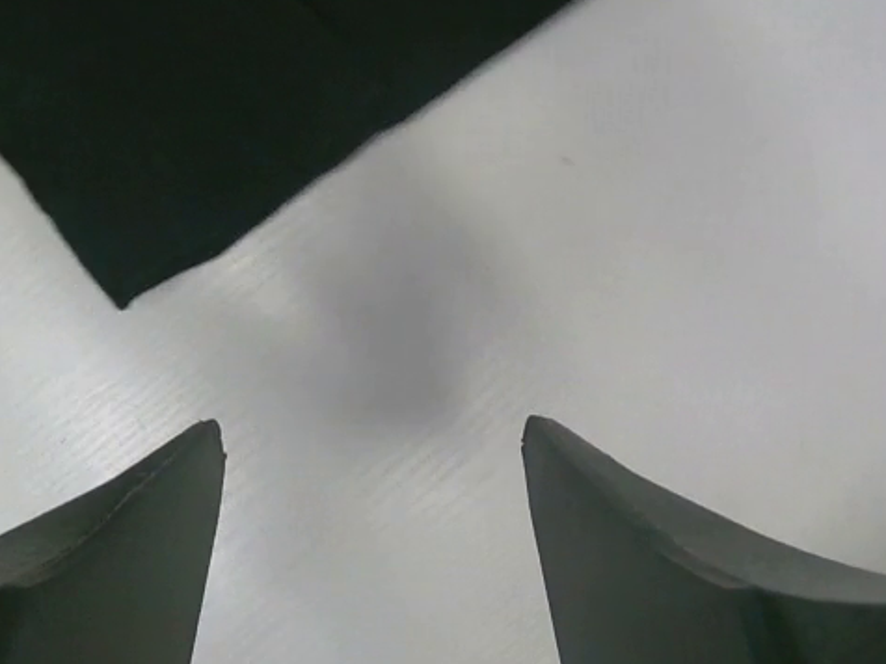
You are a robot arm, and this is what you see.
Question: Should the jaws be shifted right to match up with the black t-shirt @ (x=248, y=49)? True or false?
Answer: false

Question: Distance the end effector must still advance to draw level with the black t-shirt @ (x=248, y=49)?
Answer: 134 millimetres

